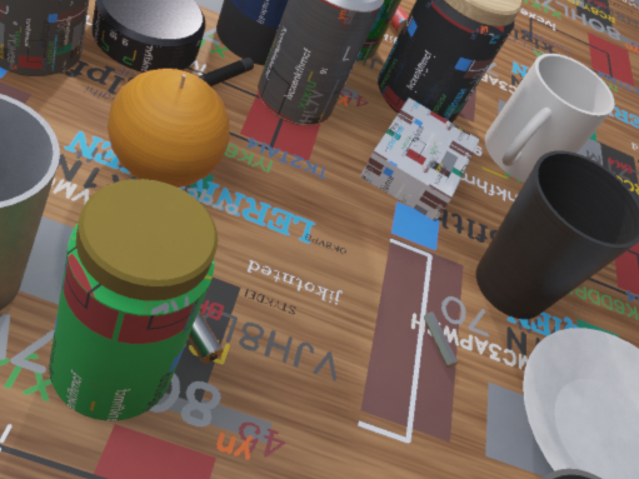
The range from the camera to the box at pixel (420, 159) is 60.0 cm.
The distance from the camera to the jar at pixel (450, 36) is 60.5 cm.
The photo places the spot at (69, 367) at a depth of 38.0 cm.
The actual distance between the jar at pixel (450, 36) and the spot at (50, 138) is close to 34.8 cm.
The z-distance from the camera to the can at pixel (148, 24) is 58.0 cm.
Comparing the spot at (600, 283) and the spot at (610, 259), the more distant object is the spot at (600, 283).
Between the spot at (50, 138) and the spot at (494, 230), the nearer to the camera turns out to be the spot at (50, 138).
The photo places the spot at (593, 110) at a depth of 66.9 cm.
